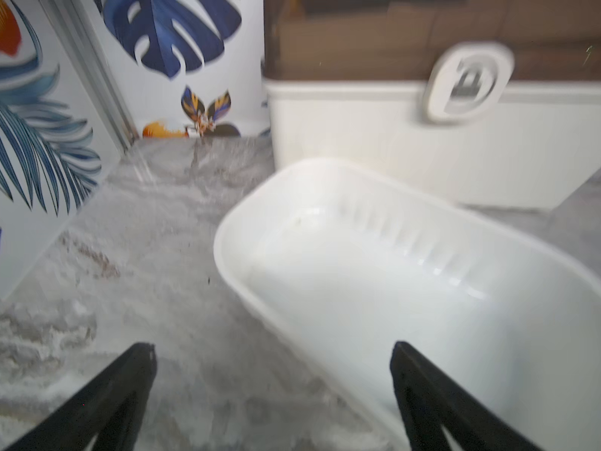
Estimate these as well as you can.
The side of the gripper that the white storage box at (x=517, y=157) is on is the right.
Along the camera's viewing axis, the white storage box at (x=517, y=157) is 23.0cm out.
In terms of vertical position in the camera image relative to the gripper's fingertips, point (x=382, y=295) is further up.
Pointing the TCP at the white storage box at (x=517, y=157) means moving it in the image up.
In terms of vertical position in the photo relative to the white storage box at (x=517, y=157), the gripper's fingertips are further down.
